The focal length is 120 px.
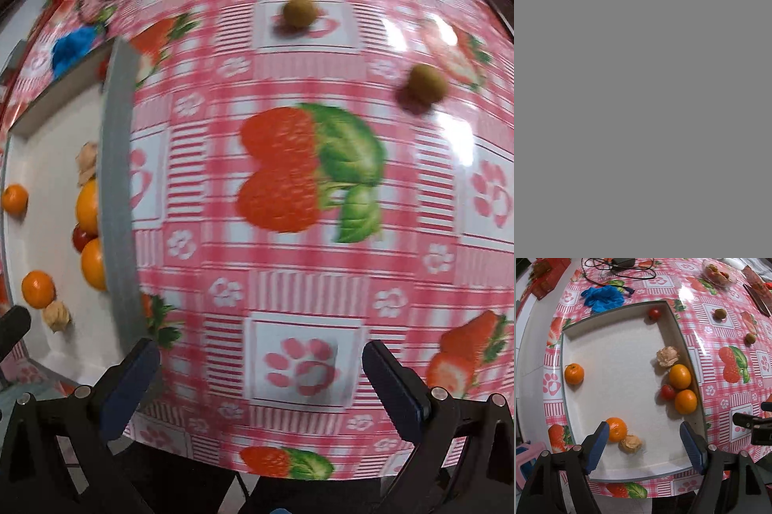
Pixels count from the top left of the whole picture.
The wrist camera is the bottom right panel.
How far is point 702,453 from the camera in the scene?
6.3 centimetres

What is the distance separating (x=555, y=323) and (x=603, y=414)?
0.238m

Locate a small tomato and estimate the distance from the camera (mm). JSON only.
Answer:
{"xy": [667, 392], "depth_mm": 175}

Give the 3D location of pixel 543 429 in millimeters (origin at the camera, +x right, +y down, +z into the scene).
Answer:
(-186, 76, 156)

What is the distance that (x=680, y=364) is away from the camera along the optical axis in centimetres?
17.5

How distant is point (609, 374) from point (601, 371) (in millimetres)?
17

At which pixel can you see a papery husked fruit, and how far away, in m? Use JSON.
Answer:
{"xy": [631, 444], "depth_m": 0.164}

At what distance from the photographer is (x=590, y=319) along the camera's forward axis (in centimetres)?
19.0

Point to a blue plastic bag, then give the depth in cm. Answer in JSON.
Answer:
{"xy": [603, 298], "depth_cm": 21.3}

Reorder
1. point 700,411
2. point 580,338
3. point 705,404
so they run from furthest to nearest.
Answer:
point 580,338
point 705,404
point 700,411

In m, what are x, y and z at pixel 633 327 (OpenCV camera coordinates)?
(-0.021, -0.110, 0.209)

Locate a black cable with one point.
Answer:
[619,270]

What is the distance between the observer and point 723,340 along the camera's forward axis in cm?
20.3

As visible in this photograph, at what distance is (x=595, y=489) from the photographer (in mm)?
177

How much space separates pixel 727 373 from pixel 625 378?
0.630 ft

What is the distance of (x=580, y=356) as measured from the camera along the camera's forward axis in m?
0.208

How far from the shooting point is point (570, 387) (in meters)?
0.194

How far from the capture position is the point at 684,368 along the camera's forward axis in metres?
0.170

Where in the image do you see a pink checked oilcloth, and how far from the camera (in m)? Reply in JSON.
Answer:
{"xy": [716, 356], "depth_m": 0.200}

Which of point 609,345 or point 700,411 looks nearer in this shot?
point 700,411

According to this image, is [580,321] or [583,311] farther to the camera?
[583,311]

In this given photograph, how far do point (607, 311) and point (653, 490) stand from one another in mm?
352
